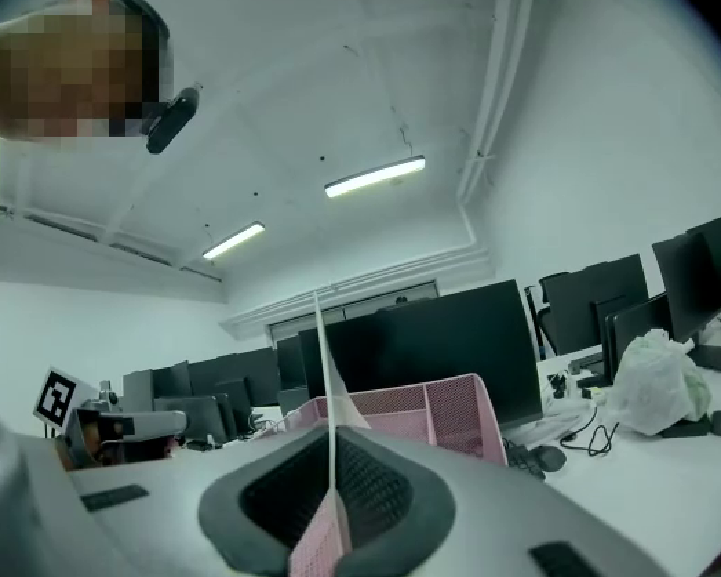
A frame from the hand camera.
For my depth test, please say which of the spot at (254, 159) and the spot at (283, 182) is the farther object. Tell me briefly. Answer: The spot at (283, 182), I'd say.
For this image, determine the depth of the spot at (266, 142). Measure in meters. Tell me briefly. Answer: Roughly 2.04 m from the viewpoint.
Can you tell how far the spot at (509, 399) is from the camera? Measure in meters. Answer in a sentence. Answer: It's roughly 0.36 m from the lens.
Distance of the spot at (319, 203) from the lens? Measure in meters. Tell me briefly. Answer: 3.23 m.
Estimate depth: the spot at (476, 406). Measure in meters. Tell me briefly. Answer: Estimated at 0.31 m.
Depth reading at the spot at (247, 216)? Measure in meters. Tell me briefly. Answer: Close to 2.98 m.
dist the spot at (509, 399) to the spot at (283, 182)? Measure in meters. Tell me briefly. Answer: Straight line: 3.18 m.
Give the 3D distance separating the spot at (319, 203) and the spot at (266, 142). Measure in meters. Tell me briefly. Answer: About 1.29 m.
